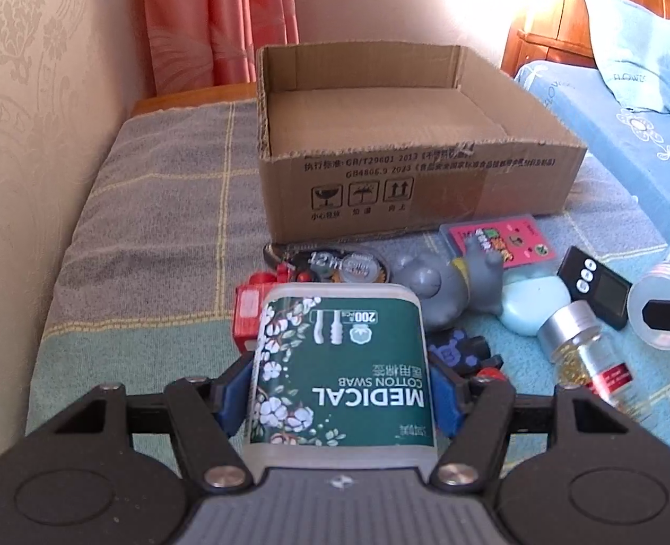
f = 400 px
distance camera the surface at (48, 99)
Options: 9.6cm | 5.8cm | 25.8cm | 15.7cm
25.8cm
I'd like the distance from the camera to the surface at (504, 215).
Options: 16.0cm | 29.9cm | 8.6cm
29.9cm
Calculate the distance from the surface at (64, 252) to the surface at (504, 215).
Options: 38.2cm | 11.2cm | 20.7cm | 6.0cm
38.2cm
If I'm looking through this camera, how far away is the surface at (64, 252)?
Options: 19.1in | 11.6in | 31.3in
11.6in
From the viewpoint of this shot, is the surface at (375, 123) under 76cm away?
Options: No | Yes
Yes
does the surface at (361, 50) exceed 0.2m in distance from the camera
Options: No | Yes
Yes
